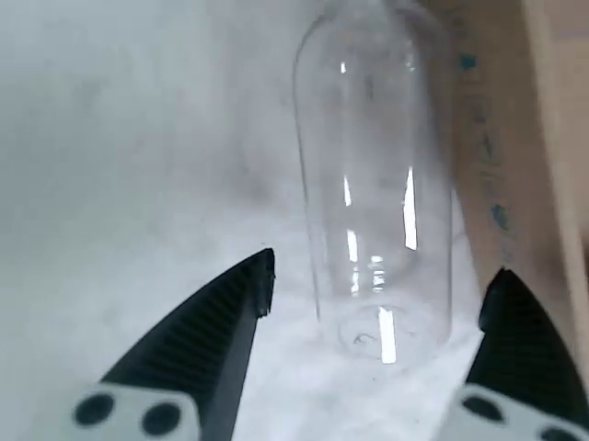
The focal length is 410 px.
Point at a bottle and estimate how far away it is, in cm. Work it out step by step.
Location: (373, 73)
Opposite edges: (304, 185), (450, 184)
Size in the image = √((450 - 304)² + (185 - 184)²) = 146 px
Actual size ≈ 5.3 cm
Depth = focal length · actual size / size in the image = 410 · 5.3 / 146 = 14.9 cm
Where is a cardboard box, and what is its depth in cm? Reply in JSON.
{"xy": [520, 50], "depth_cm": 8.9}
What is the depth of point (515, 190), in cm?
11.2
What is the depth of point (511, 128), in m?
0.10
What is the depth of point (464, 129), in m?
0.13
